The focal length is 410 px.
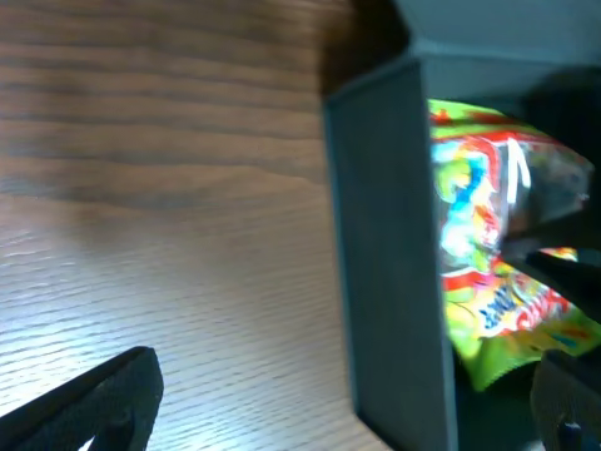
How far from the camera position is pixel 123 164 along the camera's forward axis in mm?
183

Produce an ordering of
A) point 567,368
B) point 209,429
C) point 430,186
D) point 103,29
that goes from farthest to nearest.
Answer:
point 209,429, point 103,29, point 430,186, point 567,368

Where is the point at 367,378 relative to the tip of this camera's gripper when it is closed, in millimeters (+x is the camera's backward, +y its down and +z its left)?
(-123, 50, -27)

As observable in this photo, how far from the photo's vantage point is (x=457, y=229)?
0.221 m

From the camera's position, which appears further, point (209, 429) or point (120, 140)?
point (209, 429)

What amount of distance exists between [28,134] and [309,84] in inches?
4.92

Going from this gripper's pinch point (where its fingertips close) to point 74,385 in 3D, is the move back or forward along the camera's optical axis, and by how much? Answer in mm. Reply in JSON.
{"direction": "back", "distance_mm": 18}

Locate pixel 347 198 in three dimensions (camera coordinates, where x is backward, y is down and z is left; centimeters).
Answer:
(-21.2, -1.4, -2.5)

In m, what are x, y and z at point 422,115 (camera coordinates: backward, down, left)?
(-0.150, -0.041, -0.046)

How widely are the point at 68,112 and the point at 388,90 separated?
13.1cm

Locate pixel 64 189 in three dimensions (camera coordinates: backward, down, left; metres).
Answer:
(-0.176, -0.015, 0.096)

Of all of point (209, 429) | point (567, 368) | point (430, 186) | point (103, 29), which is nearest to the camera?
point (567, 368)

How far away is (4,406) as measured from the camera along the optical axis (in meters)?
0.173

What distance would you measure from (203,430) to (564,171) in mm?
252

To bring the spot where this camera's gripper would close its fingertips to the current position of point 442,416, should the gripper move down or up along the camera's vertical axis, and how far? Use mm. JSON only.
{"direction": "down", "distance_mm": 45}

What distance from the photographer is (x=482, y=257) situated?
0.748ft

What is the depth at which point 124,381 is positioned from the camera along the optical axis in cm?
8.6

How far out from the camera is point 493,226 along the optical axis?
22.6 cm

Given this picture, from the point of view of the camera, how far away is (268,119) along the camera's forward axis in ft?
0.675

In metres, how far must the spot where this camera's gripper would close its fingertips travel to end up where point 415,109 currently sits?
0.104

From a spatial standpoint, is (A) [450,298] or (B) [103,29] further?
(A) [450,298]

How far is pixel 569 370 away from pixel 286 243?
0.152 meters

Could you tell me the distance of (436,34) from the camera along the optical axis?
14.6 cm

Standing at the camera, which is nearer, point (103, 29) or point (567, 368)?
point (567, 368)

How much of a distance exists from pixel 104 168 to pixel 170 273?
53mm

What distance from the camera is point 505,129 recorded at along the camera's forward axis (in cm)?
22.6

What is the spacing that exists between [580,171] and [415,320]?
0.539 feet
